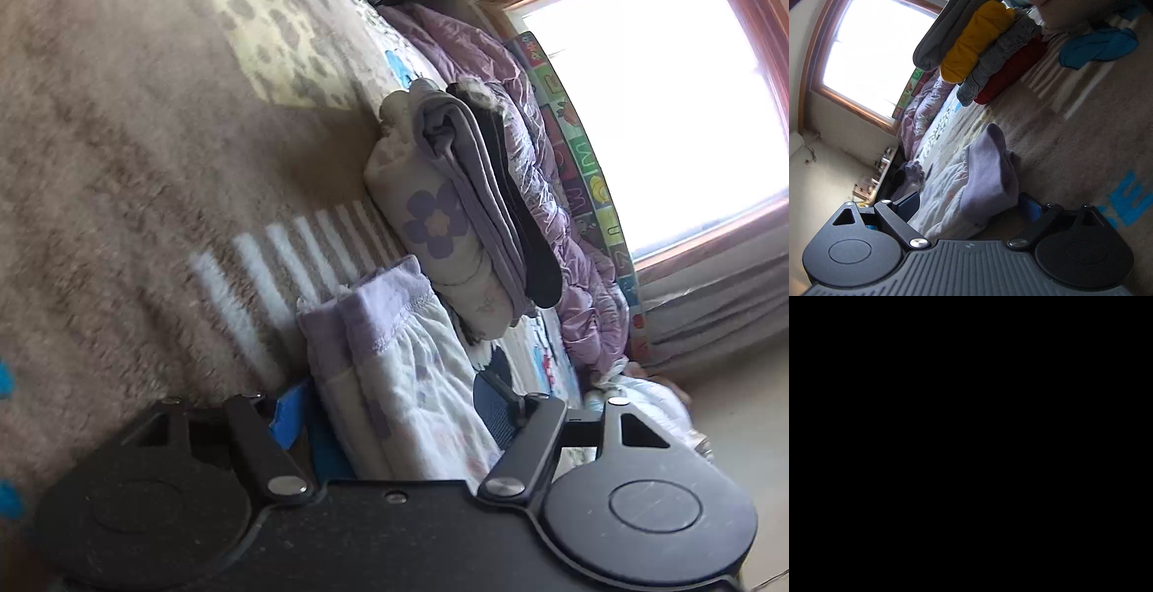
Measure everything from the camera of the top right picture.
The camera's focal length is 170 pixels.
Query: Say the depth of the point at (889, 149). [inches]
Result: Close to 75.9 in.
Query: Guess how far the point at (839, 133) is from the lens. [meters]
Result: I'd say 1.857 m.
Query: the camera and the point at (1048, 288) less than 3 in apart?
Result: yes
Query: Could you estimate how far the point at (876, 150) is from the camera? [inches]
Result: The depth is 80.1 in.
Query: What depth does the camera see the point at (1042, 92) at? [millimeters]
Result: Maybe 187 mm.
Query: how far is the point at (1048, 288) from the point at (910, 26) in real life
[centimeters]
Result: Around 196.3 cm.
